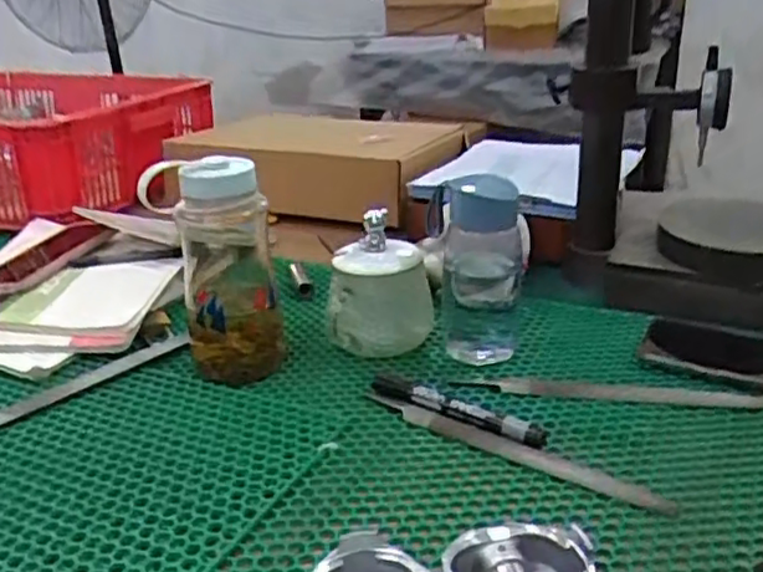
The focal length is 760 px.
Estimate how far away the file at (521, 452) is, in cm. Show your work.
Endpoints: (366, 395), (676, 507)
True size ≈ 23.5 cm
Apparent size = √((676 − 366)² + (507 − 395)²) = 330 px
Depth = focal length × true size ÷ apparent size = 760 × 23.5 ÷ 330 = 54.1 cm
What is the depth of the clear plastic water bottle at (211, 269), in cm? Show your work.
Endpoints: (188, 160), (260, 380)
True size ≈ 19.0 cm
Apparent size = √((260 − 188)² + (380 − 160)²) = 231 px
Depth = focal length × true size ÷ apparent size = 760 × 19.0 ÷ 231 = 62.5 cm
